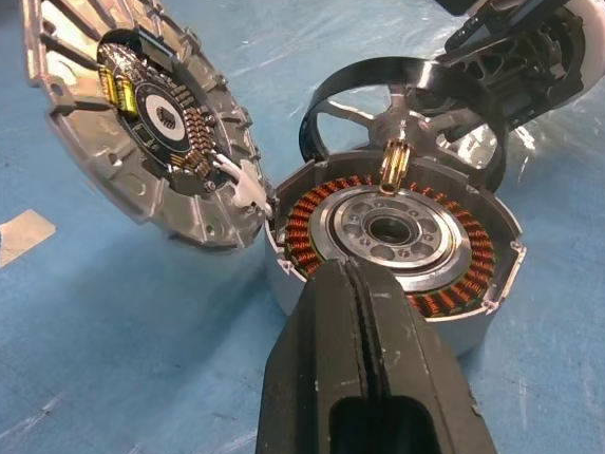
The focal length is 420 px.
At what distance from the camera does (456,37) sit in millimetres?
220

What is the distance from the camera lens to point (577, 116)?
0.990ft

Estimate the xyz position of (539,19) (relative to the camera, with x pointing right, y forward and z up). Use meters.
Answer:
(0.104, 0.182, 0.091)

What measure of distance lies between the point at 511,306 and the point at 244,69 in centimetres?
28.1

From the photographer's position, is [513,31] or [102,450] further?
[513,31]

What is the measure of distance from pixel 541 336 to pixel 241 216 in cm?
12.0

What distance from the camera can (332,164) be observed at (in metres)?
0.174

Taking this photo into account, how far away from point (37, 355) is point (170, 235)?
83 millimetres

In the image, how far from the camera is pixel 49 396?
0.423 feet

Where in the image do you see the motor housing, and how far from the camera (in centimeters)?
(395, 242), 15.0 centimeters

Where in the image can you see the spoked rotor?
(383, 88)

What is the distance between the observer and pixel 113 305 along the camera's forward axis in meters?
0.157

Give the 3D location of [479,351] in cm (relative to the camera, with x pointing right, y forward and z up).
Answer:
(6.4, 14.8, -4.5)

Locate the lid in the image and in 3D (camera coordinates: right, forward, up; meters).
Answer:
[136, 114], at (-0.046, 0.114, 0.031)

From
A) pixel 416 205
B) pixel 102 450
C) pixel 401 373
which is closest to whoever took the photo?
pixel 401 373

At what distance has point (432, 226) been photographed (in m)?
0.154

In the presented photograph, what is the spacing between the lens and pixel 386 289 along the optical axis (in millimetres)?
79

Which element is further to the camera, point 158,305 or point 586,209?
point 586,209

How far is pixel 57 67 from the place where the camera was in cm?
9.2
